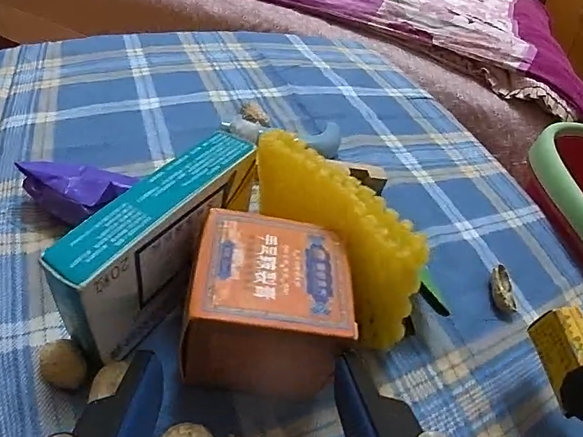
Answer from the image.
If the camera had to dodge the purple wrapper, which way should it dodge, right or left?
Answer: Right.
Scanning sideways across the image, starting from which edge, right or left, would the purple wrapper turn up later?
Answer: Right.
